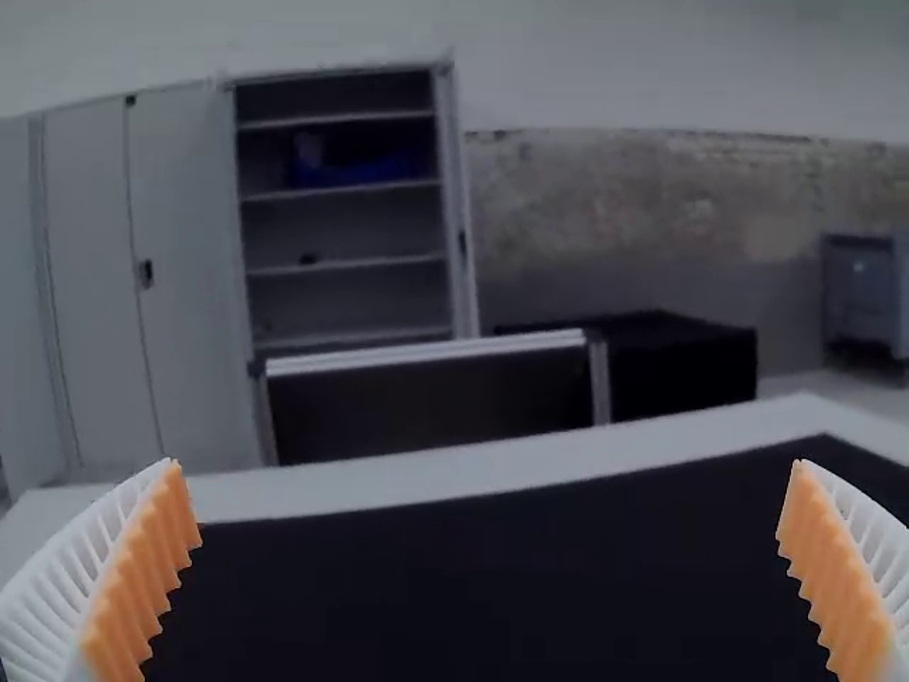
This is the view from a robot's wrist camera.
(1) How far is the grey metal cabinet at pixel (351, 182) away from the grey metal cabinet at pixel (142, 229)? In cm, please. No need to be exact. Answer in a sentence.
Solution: The straight-line distance between the grey metal cabinet at pixel (351, 182) and the grey metal cabinet at pixel (142, 229) is 102 cm.
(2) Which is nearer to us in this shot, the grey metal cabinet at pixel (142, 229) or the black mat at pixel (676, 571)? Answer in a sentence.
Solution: Looking at the grey metal cabinet at pixel (142, 229) and the black mat at pixel (676, 571), what sits nearer the lens is the black mat.
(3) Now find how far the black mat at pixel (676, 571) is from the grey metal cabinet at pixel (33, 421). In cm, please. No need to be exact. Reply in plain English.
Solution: Straight-line distance, the grey metal cabinet at pixel (33, 421) to the black mat at pixel (676, 571): 328 cm.
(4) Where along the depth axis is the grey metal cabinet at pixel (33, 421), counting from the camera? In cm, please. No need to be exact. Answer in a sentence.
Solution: In camera coordinates, the grey metal cabinet at pixel (33, 421) has a depth of 301 cm.
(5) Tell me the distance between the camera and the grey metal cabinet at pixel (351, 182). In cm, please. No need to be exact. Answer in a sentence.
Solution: Looking through the camera, the grey metal cabinet at pixel (351, 182) is about 354 cm away.
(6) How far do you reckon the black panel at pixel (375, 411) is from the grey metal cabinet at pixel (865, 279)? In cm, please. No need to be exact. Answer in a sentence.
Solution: The black panel at pixel (375, 411) and the grey metal cabinet at pixel (865, 279) are 367 cm apart.
